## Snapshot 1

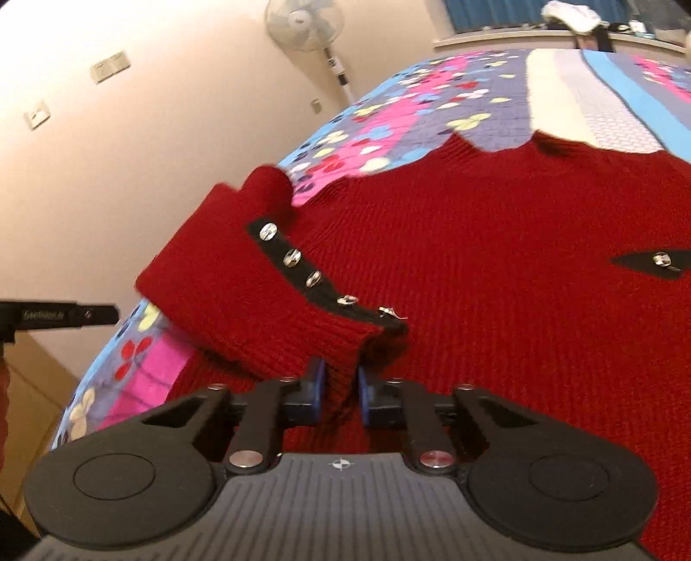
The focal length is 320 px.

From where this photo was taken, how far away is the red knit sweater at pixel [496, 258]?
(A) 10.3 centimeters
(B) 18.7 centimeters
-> B
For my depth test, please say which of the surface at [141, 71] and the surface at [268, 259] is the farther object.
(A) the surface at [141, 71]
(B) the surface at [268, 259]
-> A
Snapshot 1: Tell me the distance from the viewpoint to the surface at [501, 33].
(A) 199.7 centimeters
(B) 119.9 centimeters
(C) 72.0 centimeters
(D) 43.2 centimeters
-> B
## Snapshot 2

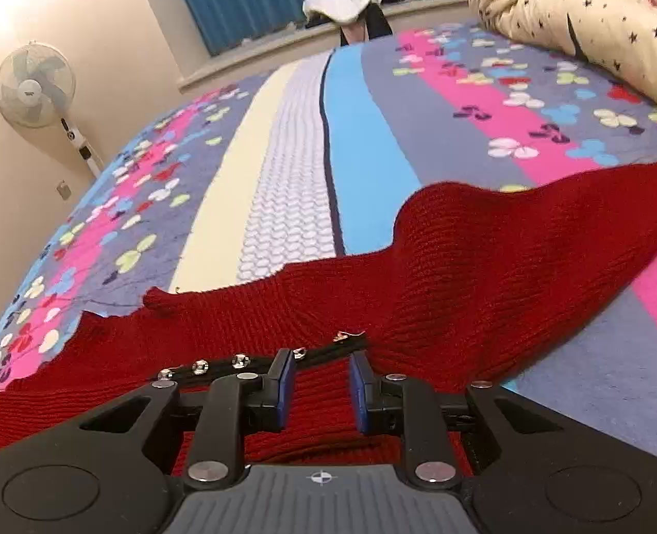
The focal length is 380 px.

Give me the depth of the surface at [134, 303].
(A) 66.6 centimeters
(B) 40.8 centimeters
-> B
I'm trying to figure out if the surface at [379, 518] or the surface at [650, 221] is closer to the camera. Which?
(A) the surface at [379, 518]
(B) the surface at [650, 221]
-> A
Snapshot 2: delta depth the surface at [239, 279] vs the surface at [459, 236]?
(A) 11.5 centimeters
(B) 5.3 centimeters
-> A
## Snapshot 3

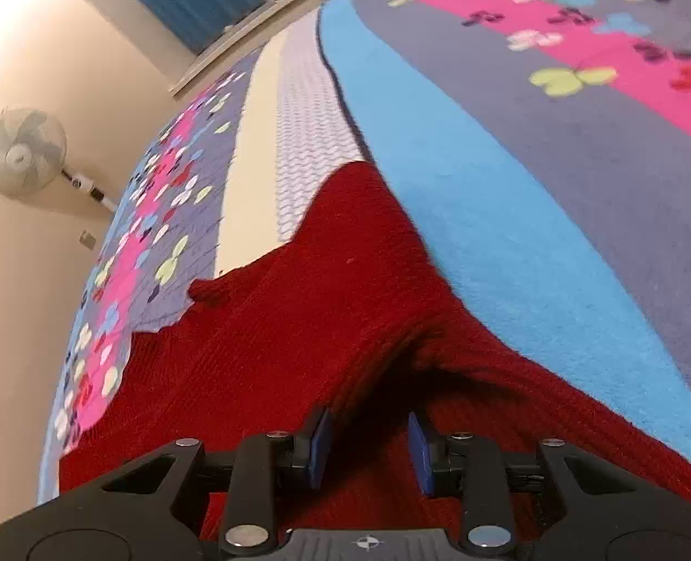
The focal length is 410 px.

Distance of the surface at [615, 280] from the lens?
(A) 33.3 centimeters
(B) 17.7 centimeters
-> B
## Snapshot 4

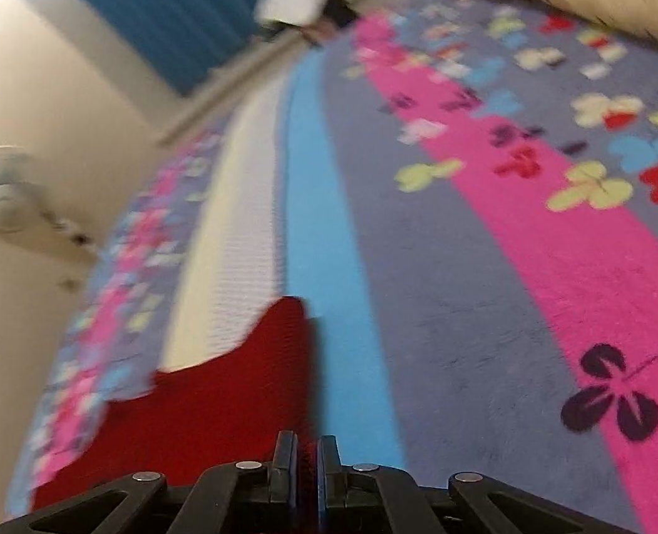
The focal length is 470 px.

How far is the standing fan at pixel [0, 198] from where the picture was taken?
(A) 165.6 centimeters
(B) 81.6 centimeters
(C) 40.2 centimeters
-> A
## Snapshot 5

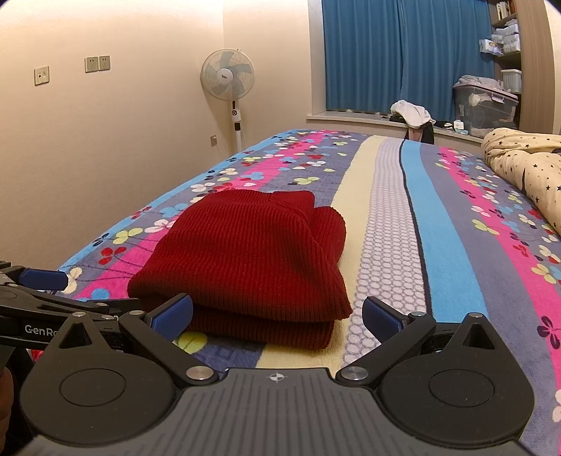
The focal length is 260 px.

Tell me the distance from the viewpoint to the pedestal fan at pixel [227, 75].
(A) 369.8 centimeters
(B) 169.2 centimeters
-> B
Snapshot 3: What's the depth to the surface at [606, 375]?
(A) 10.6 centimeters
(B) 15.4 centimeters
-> B
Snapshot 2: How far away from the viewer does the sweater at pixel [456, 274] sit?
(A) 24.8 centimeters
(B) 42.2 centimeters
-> A
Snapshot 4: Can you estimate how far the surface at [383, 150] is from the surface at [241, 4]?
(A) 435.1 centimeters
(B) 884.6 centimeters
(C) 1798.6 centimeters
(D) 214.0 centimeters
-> D
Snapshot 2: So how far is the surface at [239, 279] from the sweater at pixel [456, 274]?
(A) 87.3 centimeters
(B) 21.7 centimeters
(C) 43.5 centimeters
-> B
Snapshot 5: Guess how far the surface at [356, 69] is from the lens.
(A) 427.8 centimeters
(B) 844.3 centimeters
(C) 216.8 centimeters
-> C
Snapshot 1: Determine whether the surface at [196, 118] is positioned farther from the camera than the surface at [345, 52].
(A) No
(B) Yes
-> A
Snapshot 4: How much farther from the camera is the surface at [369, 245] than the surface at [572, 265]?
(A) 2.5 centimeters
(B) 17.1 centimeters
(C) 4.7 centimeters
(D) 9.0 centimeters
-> B
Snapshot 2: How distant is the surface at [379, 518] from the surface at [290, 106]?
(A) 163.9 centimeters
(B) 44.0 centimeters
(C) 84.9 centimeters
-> C
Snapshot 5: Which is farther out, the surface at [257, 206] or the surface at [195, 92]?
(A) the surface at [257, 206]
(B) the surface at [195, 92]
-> B
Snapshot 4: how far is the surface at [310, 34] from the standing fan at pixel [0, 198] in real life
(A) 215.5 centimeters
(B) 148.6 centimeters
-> B
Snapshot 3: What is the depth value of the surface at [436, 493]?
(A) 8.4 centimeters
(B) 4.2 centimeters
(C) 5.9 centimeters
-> A
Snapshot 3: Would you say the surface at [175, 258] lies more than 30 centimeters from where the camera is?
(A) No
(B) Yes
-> B
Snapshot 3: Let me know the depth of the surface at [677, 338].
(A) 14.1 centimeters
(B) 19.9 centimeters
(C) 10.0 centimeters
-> A
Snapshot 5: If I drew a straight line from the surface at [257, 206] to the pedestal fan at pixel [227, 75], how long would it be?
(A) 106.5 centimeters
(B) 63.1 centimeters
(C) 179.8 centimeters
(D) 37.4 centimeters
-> C
